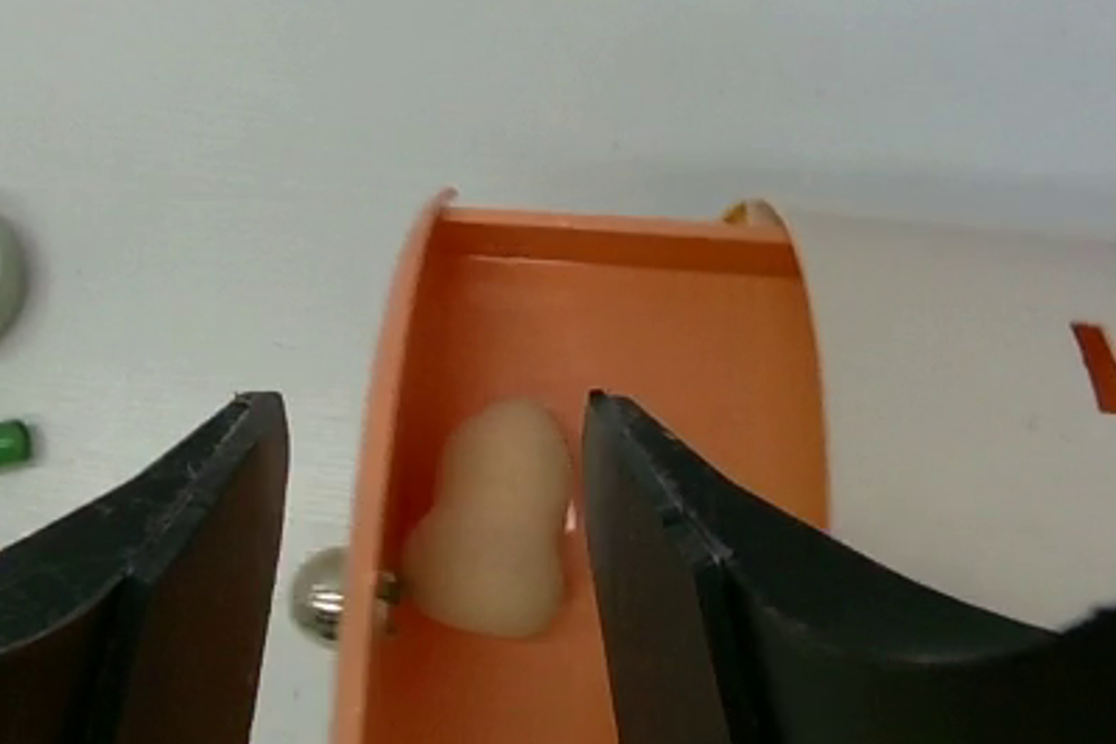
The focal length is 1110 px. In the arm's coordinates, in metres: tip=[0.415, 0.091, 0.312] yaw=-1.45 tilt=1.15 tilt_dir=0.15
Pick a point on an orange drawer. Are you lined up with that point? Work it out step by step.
Orange drawer: pixel (496, 317)
Where the gripper would land, going straight down: (465, 486)
Error right in the image ~ 0.007 m
Error up in the image ~ 0.044 m
Image right, in the arm's axes = (cos(yaw), sin(yaw)) = (cos(-1.45), sin(-1.45)) = (0.121, -0.993)
Image up, in the arm's axes = (-sin(yaw), cos(yaw)) = (0.993, 0.121)
Move = error right * image right + error up * image up = 0.007 * (0.121, -0.993) + 0.044 * (0.993, 0.121) = (0.045, -0.002) m
Target = tip + move = (0.415, 0.091) + (0.045, -0.002) = (0.460, 0.089) m
Length of the move = sqrt(0.045**2 + (-0.002)**2) = 0.045 m
Lined up (within 0.02 m)? 0.045 >= 0.02, so no
